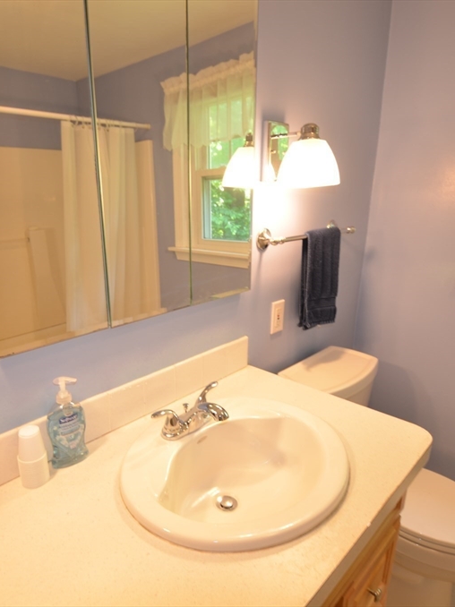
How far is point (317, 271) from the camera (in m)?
1.371
